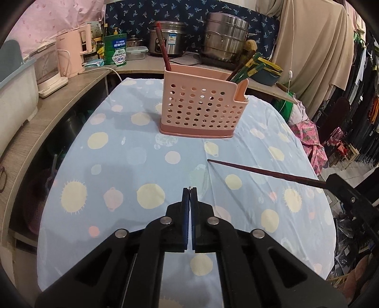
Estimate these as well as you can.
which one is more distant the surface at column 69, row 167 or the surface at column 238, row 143 surface at column 238, row 143
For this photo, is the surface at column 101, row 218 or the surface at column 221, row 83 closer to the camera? surface at column 101, row 218
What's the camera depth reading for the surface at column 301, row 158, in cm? 36.2
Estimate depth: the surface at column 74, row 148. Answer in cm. 25.3
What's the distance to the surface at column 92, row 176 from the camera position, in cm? 22.3
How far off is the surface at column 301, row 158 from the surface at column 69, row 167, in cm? 61.7
